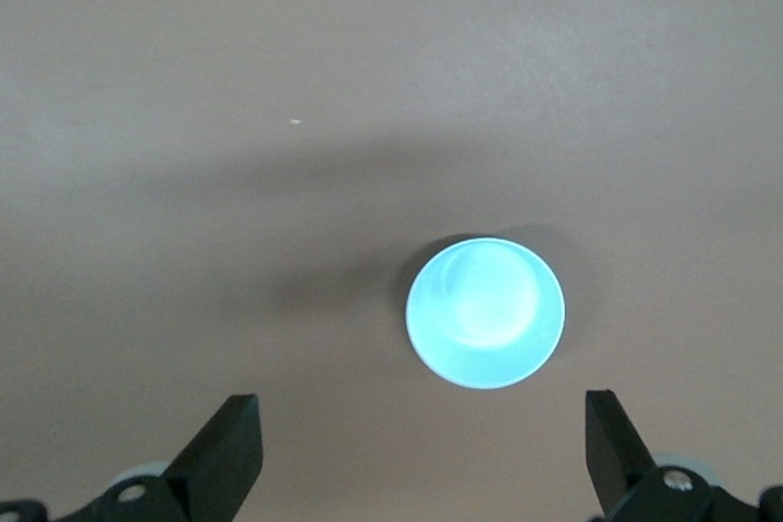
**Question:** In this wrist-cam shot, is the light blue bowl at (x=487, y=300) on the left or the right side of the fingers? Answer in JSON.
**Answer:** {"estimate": "right"}

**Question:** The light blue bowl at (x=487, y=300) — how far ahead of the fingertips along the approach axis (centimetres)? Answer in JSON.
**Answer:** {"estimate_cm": 29.3}

